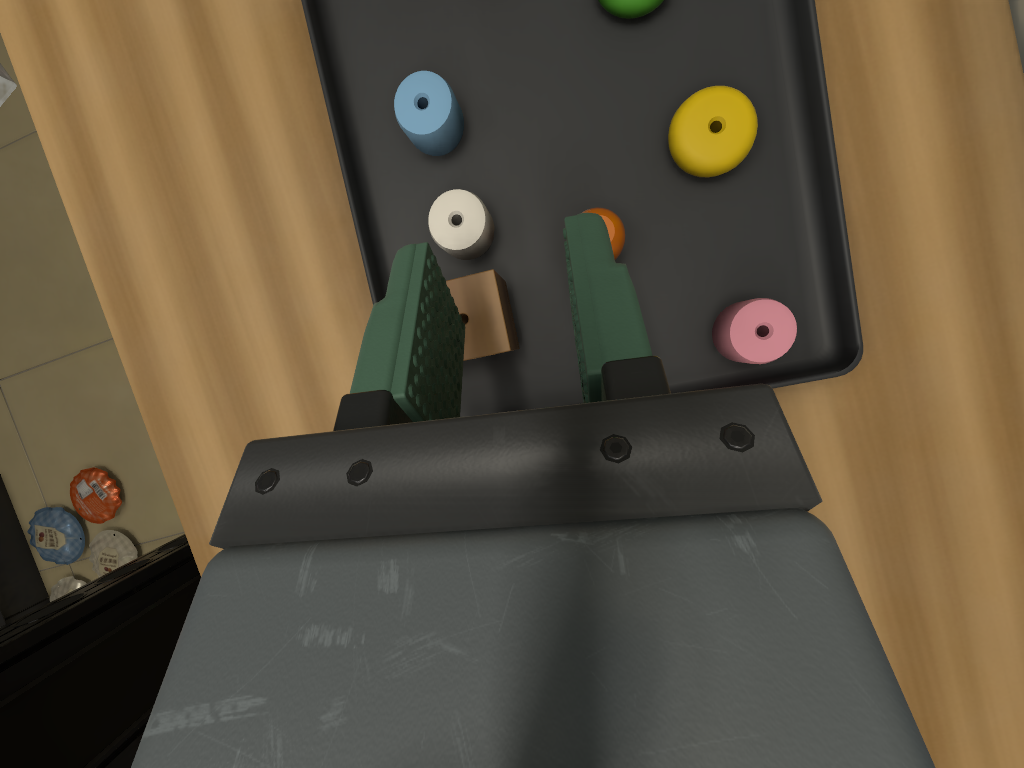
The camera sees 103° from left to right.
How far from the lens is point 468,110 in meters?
0.20

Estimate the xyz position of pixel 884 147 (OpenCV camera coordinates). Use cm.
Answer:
(17.1, -10.8, 18.5)

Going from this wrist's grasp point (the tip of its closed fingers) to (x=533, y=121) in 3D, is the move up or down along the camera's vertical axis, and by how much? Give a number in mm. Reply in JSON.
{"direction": "up", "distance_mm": 97}

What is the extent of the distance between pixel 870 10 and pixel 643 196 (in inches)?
4.84

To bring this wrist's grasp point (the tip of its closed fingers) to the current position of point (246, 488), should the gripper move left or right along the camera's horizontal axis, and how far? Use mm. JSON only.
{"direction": "left", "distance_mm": 46}

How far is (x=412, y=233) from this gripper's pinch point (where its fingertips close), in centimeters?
11.1

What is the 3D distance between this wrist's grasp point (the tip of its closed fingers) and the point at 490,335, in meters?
0.05

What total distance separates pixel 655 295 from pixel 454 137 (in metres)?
0.12

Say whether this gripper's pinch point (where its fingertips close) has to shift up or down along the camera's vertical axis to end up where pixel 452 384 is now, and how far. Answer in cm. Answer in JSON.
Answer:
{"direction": "down", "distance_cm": 3.3}

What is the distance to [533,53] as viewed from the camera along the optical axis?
7.73 inches

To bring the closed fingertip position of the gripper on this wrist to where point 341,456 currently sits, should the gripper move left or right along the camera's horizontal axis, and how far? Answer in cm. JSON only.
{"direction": "left", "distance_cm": 2.9}

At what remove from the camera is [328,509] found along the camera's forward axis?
0.219ft

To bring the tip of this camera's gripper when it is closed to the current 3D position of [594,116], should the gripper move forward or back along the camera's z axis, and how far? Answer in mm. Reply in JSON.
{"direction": "forward", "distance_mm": 69}

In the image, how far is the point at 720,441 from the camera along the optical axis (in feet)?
0.20

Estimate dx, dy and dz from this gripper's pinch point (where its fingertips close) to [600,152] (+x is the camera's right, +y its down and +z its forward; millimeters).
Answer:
(45, -80, 70)

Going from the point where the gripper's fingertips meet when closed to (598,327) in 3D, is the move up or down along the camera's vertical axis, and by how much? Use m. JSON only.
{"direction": "down", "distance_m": 0.021}

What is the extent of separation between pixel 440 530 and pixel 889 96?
26.6 centimetres

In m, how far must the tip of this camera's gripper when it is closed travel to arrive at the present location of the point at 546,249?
0.09

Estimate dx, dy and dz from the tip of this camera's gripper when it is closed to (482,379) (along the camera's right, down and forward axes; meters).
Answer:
(-0.015, 0.030, 0.090)

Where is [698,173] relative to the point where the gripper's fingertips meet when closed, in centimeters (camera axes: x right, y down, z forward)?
(8.7, -6.4, 5.8)
